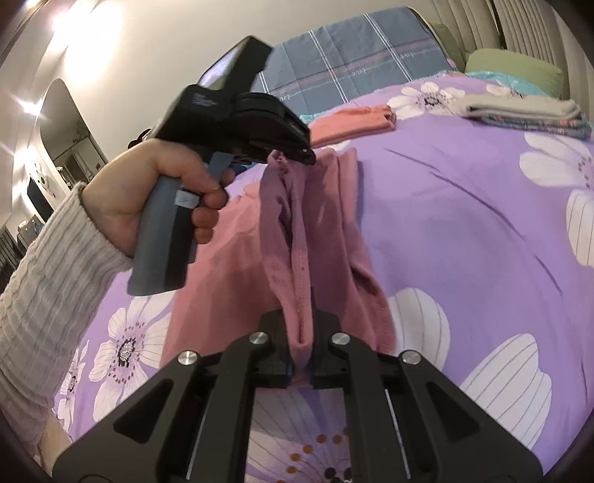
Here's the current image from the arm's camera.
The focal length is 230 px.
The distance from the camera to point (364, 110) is 48.7 centimeters.
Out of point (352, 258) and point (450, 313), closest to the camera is point (450, 313).
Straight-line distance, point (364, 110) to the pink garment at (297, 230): 49.3 centimeters.
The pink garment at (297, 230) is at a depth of 13.5 centimeters.
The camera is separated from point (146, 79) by 103.9 centimeters.
